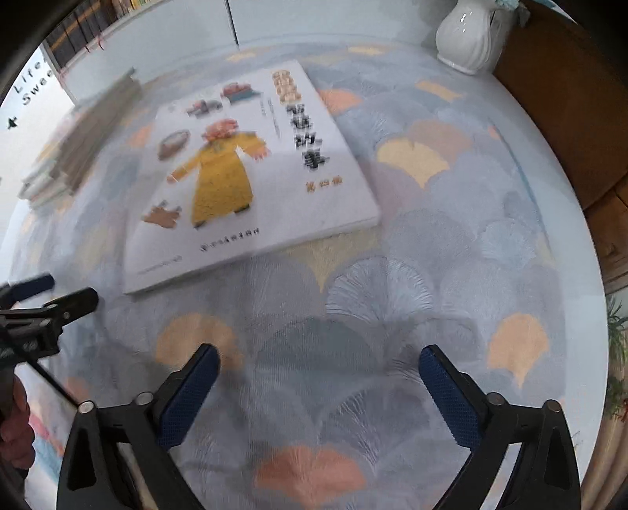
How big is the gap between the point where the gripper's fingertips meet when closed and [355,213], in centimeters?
7.4

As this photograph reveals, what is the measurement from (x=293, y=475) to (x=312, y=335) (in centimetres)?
7.7

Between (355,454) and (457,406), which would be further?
(355,454)

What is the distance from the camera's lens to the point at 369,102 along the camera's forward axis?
166 millimetres

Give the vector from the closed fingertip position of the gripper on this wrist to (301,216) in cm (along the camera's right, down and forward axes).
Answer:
(-1.0, -6.9, 0.3)

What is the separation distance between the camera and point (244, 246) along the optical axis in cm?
12.8

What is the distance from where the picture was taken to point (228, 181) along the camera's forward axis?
0.471 ft

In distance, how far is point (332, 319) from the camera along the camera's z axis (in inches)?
4.52

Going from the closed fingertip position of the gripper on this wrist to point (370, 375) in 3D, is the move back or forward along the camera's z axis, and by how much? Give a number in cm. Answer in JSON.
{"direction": "back", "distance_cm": 2.3}

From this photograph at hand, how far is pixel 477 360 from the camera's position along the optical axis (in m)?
0.11

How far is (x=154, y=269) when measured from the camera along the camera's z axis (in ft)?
0.42

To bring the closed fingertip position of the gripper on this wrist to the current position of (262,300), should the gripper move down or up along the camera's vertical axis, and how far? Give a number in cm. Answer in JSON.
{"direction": "up", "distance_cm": 2.4}

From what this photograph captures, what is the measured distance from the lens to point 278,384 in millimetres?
107

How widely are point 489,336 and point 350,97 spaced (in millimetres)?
211

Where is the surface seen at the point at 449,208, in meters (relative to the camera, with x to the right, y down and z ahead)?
(0.082, -0.041, 0.130)

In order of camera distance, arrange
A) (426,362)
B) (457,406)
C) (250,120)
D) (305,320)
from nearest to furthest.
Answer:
(457,406) < (426,362) < (305,320) < (250,120)

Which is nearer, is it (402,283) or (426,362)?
(426,362)

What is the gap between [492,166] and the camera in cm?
14.3

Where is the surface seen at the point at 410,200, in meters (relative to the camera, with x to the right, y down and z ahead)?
(0.056, -0.045, 0.132)

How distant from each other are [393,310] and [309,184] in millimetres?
86

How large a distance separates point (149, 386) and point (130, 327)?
4.0cm

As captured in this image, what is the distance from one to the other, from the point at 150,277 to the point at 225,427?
99 mm

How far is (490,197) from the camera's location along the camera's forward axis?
13.3 centimetres

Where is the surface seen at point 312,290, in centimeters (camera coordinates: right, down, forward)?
(-0.2, 0.7, 11.9)

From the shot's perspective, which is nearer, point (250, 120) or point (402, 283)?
point (402, 283)

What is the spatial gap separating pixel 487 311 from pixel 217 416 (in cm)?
15.7

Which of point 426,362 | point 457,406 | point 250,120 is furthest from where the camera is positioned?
point 250,120
